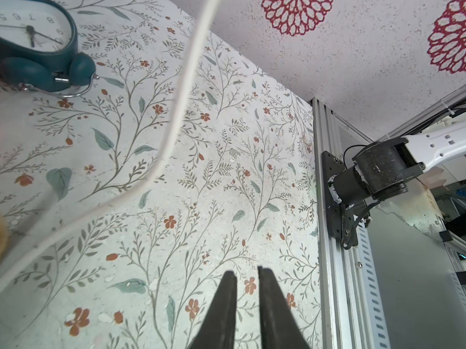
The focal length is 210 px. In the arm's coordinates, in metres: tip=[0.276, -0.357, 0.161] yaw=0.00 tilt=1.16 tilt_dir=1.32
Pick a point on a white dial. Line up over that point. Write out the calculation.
White dial: pixel (25, 41)
Spot straight below the gripper: (253, 279)
Error right in the image ≈ -0.199 m
Error up in the image ≈ 0.194 m
Image right, in the arm's axes = (cos(yaw), sin(yaw)) = (cos(0.00), sin(0.00)) = (1.000, 0.000)
Image up, in the arm's axes = (-sin(yaw), cos(yaw)) = (0.000, 1.000)
Move = error right * image right + error up * image up = -0.199 * (1.000, 0.000) + 0.194 * (0.000, 1.000) = (-0.199, 0.194) m
Goal = tip + move = (0.276, -0.357) + (-0.199, 0.194) = (0.077, -0.163) m
Distance to move = sqrt((-0.199)^2 + 0.194^2) = 0.278 m
Lined up already (within 0.02 m)? 0.278 >= 0.02, so no
